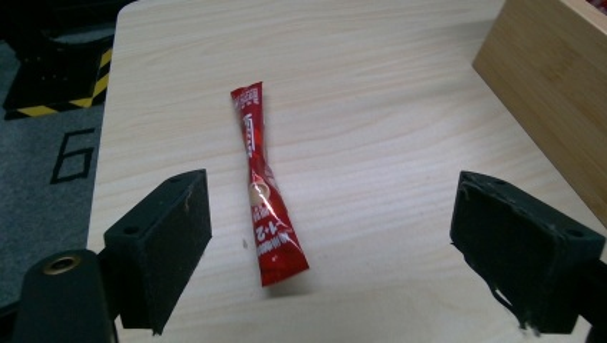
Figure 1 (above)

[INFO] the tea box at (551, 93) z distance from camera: 19.6 centimetres.
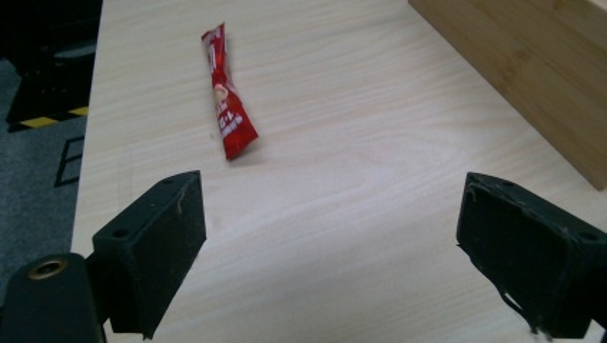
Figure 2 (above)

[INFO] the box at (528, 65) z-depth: 19.4 centimetres.
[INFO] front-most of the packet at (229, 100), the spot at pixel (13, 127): The packet at (229, 100).
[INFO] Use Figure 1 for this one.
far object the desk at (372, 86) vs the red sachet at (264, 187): The desk.
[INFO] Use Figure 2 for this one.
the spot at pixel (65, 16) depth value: 135.4 centimetres.
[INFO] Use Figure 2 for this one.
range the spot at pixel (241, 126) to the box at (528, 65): 18.7 centimetres.
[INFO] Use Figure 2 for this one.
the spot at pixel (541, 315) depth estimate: 6.8 centimetres.
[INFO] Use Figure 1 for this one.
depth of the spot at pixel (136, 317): 6.8 centimetres.
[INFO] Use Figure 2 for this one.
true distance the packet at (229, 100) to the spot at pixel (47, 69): 138.8 centimetres.
